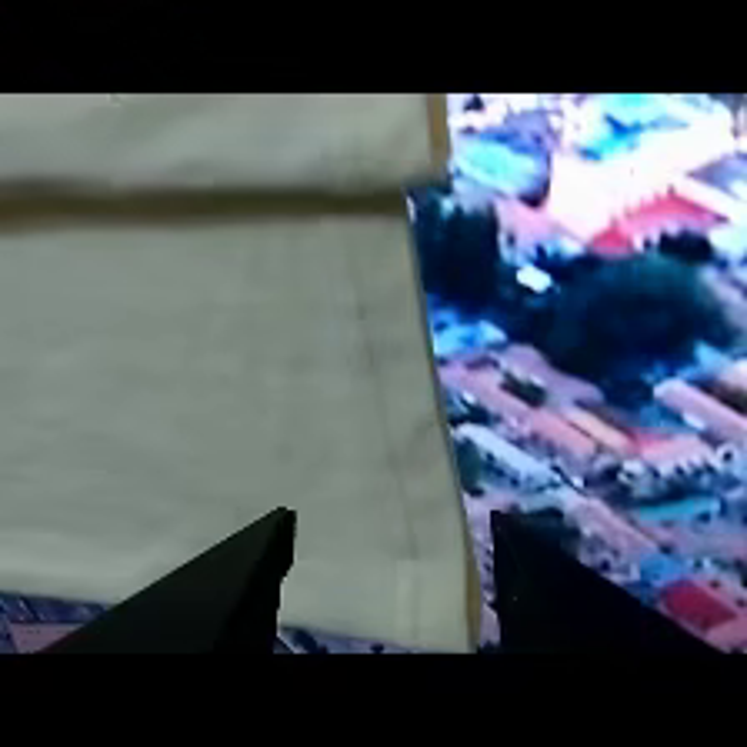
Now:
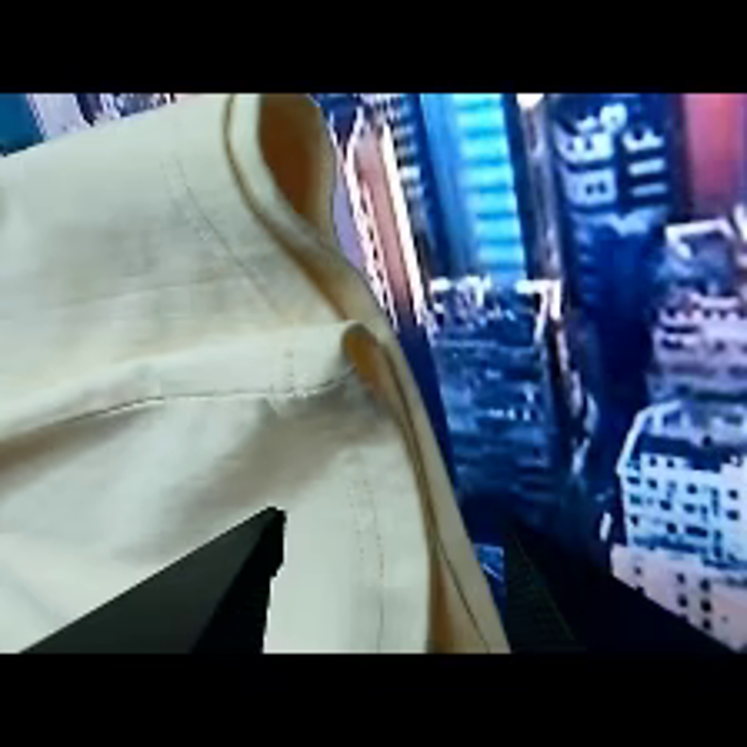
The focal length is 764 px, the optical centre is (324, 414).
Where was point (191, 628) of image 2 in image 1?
on the gripper
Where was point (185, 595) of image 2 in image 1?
on the gripper
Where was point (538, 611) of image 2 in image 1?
on the gripper
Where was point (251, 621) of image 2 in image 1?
on the gripper
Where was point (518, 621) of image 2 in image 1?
on the gripper
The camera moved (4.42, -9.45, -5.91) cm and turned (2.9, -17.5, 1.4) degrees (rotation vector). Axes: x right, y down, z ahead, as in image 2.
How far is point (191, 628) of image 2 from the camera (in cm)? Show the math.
In image 1: it moves with the camera, so can't triangulate
Depth ≈ 11.3 cm
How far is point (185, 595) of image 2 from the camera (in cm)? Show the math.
In image 1: it moves with the camera, so can't triangulate
Depth ≈ 12.0 cm
